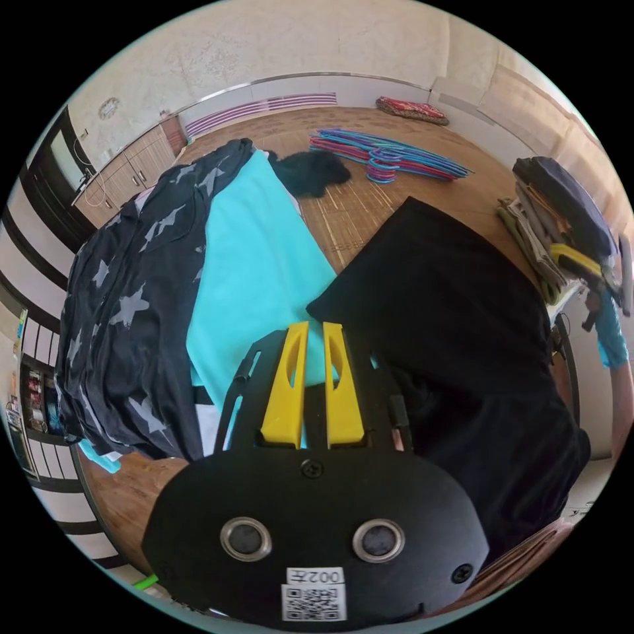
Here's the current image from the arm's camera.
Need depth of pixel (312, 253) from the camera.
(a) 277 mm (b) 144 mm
a
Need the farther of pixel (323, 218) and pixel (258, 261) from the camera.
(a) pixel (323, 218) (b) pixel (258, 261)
a
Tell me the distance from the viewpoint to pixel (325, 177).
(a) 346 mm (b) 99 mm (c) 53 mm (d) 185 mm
a
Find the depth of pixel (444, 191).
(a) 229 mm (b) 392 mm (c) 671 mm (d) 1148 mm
b
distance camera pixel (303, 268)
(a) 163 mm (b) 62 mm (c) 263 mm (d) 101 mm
c
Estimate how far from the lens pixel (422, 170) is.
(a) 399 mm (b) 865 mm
a
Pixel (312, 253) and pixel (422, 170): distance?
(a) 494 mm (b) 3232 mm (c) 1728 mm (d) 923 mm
a
